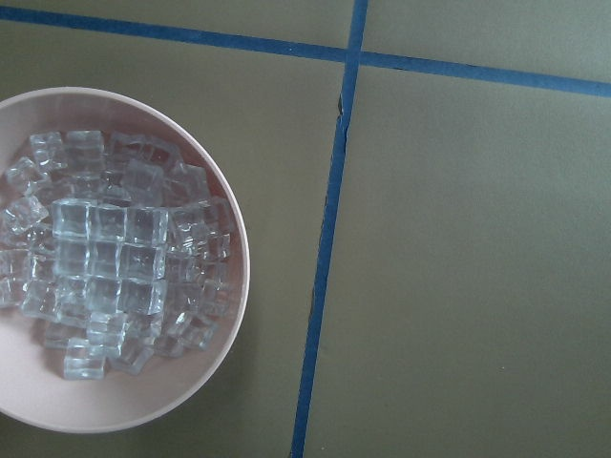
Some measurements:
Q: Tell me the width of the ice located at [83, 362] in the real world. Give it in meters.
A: 0.027
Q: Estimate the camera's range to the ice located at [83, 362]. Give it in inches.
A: 11.9
